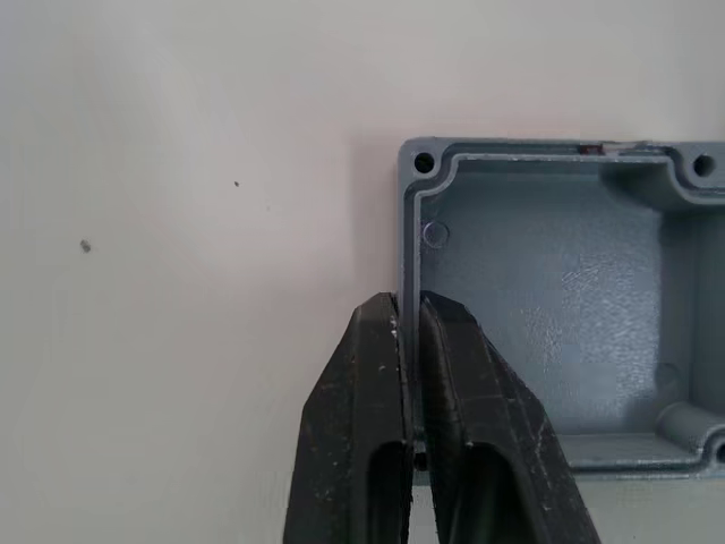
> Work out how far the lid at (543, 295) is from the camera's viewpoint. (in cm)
10.1 centimeters
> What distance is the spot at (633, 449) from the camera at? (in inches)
3.7 inches
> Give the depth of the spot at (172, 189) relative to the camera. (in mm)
105 millimeters
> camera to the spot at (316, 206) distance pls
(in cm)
10.6 centimeters
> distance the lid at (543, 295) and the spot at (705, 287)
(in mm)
37 millimeters
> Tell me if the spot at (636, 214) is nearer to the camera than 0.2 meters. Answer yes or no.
yes
